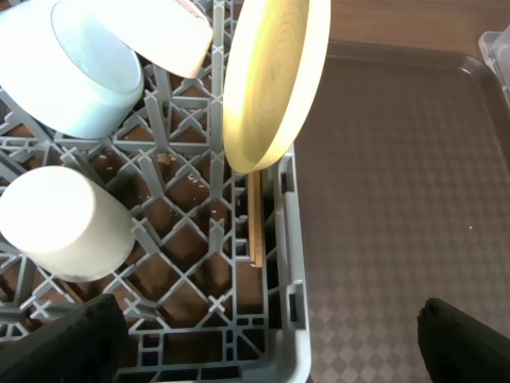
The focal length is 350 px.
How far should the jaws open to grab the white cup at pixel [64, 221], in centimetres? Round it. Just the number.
6

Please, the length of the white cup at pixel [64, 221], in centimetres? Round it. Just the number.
10

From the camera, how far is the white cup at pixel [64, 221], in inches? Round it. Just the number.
9

